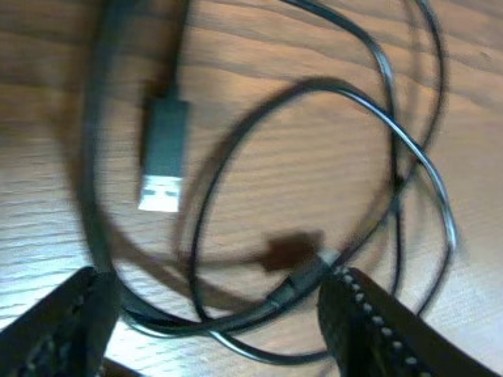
**How far off is the USB plug from whoever took this picture? A rough figure will do.**
Roughly 15 cm.

**What's the span of the USB plug along its longest direction? A rough figure will do.**
Roughly 4 cm.

